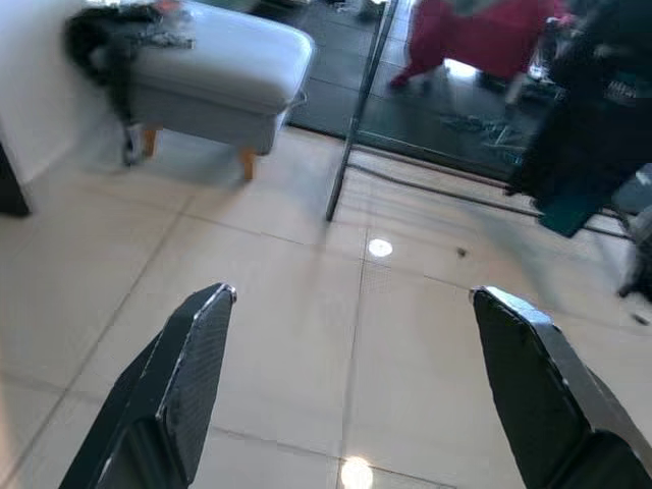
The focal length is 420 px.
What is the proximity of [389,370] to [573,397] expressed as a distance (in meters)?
0.922

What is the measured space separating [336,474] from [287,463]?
0.317ft

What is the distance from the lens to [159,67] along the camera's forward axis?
100.4 centimetres

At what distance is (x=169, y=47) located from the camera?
3.391ft

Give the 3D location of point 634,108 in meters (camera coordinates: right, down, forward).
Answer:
(0.727, -0.322, 0.986)

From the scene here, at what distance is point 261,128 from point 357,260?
17.28 inches

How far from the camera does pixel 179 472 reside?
0.235ft

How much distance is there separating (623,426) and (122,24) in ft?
3.933

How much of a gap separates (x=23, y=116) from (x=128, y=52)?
270 mm

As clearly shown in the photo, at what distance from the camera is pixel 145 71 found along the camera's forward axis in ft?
3.282

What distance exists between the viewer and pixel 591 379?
0.072 metres

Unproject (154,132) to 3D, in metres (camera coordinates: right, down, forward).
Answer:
(-0.516, -0.322, 1.209)

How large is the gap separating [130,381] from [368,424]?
874 mm

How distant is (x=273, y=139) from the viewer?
1139mm

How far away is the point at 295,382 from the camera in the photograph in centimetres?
88.9

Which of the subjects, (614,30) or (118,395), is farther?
(614,30)

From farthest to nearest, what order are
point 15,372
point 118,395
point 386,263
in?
point 386,263 → point 15,372 → point 118,395

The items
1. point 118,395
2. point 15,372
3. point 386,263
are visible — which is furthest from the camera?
point 386,263

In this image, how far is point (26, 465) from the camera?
2.309 feet

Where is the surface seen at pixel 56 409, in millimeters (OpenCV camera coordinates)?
(-511, 311, 767)

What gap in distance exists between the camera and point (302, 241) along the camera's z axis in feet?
3.743

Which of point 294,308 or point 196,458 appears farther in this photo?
point 294,308

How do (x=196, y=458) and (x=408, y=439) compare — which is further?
(x=408, y=439)
